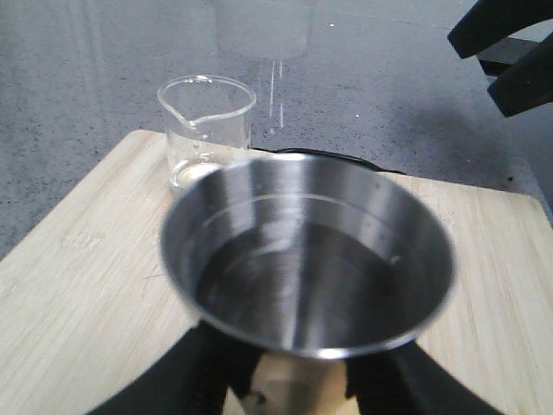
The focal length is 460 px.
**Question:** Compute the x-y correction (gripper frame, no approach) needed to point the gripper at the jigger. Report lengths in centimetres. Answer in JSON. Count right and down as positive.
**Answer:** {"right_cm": 0.5, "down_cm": -2.1}

